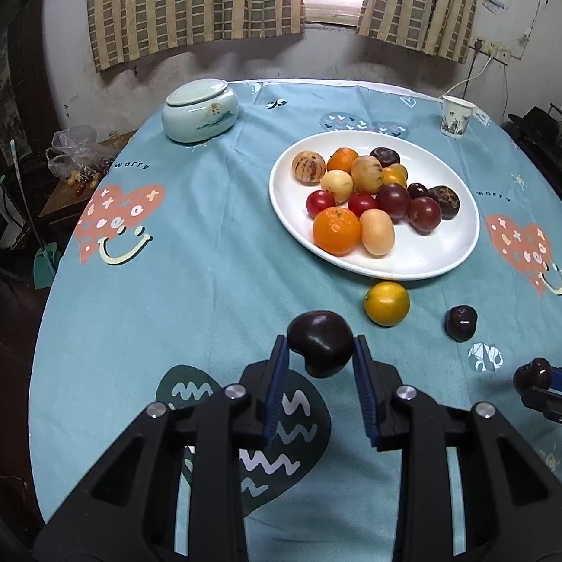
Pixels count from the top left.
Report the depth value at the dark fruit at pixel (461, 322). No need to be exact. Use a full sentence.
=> Along the camera's viewing axis, the dark fruit at pixel (461, 322) is 22 cm out.
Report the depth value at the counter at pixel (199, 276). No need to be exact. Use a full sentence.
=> Along the camera's viewing axis, the counter at pixel (199, 276) is 24 cm out.
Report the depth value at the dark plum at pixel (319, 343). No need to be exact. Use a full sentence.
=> Along the camera's viewing axis, the dark plum at pixel (319, 343) is 11 cm out.
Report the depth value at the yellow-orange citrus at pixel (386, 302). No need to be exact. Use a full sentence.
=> Along the camera's viewing axis, the yellow-orange citrus at pixel (386, 302) is 21 cm out.
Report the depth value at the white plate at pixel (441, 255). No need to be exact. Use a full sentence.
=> Along the camera's viewing axis, the white plate at pixel (441, 255) is 27 cm out.
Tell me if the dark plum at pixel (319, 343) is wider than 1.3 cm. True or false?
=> true
